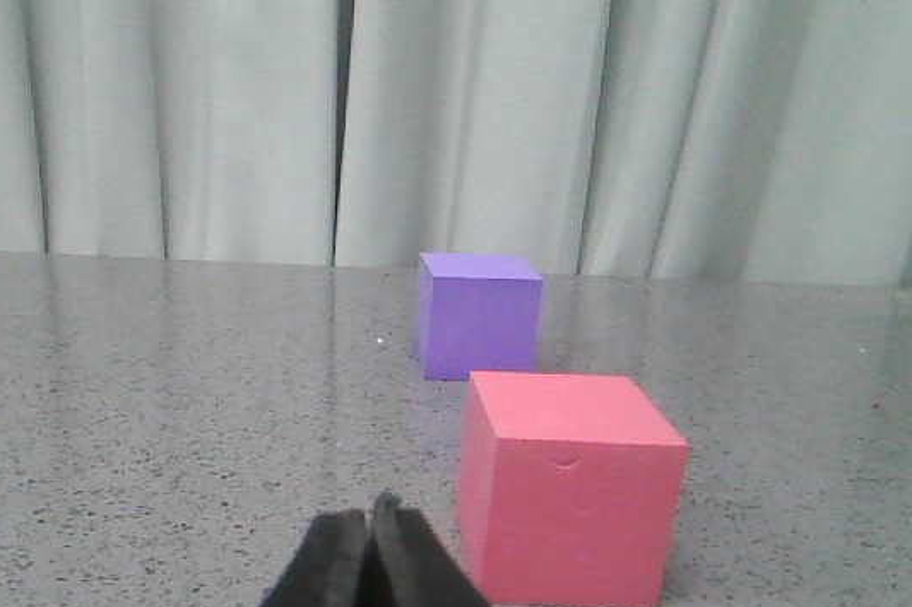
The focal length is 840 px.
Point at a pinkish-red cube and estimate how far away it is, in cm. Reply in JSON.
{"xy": [572, 469], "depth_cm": 25.9}
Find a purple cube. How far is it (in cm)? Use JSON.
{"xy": [476, 298], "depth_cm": 45.5}
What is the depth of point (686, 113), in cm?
68.9
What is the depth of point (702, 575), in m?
0.30
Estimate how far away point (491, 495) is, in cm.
26.4
